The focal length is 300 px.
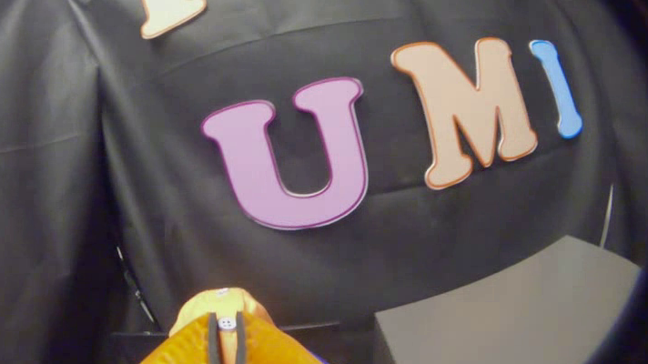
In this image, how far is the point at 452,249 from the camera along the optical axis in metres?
0.590

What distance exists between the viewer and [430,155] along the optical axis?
1.790 ft

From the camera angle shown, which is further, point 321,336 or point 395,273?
point 395,273

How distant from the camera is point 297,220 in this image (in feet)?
1.875

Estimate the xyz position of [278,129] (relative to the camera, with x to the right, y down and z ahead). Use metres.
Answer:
(-0.080, -0.111, 0.538)

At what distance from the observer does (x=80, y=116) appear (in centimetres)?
40.1

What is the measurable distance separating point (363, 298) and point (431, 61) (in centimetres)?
55.8

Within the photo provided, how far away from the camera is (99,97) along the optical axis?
45.9cm

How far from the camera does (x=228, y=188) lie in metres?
0.566

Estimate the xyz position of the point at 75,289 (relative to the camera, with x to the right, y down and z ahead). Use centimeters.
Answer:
(-36.9, 19.8, 31.1)

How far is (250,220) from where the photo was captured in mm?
575

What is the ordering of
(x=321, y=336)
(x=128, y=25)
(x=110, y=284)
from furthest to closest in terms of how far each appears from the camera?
(x=128, y=25)
(x=110, y=284)
(x=321, y=336)

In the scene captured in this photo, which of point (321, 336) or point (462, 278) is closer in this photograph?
point (321, 336)

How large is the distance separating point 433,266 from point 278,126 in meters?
0.462

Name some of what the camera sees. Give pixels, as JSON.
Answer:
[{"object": "grey box", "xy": [505, 342]}]

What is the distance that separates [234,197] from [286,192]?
0.345ft

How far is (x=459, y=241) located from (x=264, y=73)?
1.804ft

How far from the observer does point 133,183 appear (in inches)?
19.13
